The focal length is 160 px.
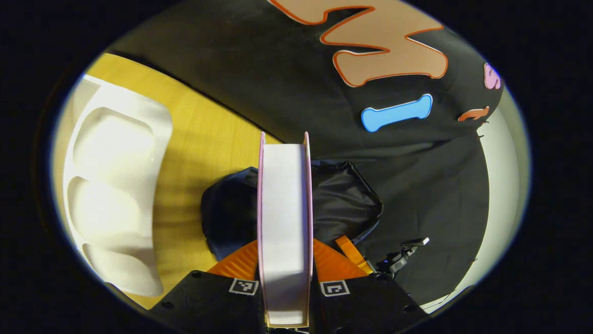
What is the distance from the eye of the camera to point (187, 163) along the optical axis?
272mm

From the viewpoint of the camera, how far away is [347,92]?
0.366 metres

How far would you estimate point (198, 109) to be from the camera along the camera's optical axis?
0.318 meters

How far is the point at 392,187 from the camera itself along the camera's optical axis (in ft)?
2.947

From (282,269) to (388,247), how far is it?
1075 millimetres

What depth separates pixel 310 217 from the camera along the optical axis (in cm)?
9.9

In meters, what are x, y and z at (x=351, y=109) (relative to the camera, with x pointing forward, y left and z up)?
(0.442, -0.167, 0.198)

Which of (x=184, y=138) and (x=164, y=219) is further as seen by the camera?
(x=184, y=138)

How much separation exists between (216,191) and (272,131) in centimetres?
35.9

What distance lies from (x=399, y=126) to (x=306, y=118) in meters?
0.383

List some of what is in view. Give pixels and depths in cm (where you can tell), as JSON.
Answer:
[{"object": "white bookshelf", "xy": [114, 189]}, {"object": "book", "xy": [284, 230], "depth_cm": 9.6}]

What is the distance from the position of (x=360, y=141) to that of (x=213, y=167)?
1.892ft

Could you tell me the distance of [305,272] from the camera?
0.086 m

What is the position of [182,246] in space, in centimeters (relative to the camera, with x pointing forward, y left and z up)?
(20.3, 20.7, -16.3)

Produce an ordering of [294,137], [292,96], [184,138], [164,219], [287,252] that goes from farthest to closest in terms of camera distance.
[294,137] → [292,96] → [184,138] → [164,219] → [287,252]

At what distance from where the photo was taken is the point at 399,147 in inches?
28.31

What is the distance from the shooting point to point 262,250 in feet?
0.293
